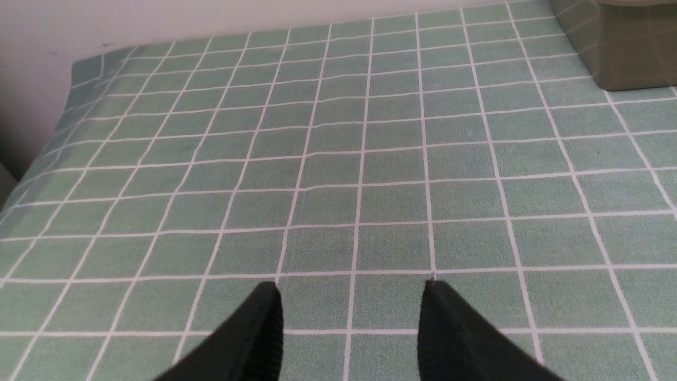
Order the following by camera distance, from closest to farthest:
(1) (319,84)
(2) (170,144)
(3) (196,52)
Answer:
(2) (170,144)
(1) (319,84)
(3) (196,52)

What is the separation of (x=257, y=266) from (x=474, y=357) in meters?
0.24

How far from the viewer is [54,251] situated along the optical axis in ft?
1.12

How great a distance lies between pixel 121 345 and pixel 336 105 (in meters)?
0.26

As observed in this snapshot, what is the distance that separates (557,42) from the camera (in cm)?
44.9

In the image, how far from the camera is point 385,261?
0.962ft

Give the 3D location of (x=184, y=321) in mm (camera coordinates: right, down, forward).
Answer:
(-92, 74, 283)

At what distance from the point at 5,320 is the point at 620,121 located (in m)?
0.44

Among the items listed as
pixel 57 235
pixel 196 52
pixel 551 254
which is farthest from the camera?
pixel 196 52

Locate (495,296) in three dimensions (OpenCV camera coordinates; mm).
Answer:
(85, 55, 264)

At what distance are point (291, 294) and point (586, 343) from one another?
16.0cm

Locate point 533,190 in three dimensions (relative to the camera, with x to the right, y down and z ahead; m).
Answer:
(0.127, -0.004, 0.317)

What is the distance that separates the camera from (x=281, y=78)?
0.48m

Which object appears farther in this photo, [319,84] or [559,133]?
[319,84]

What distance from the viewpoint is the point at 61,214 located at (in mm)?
372

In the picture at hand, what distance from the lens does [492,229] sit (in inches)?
11.79

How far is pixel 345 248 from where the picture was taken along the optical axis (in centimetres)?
30.5

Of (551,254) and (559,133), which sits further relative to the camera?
(559,133)

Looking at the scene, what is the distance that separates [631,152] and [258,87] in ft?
1.06

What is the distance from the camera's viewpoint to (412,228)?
309 mm

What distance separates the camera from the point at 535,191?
0.32 m

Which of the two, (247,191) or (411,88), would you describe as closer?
(247,191)

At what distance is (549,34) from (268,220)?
331mm
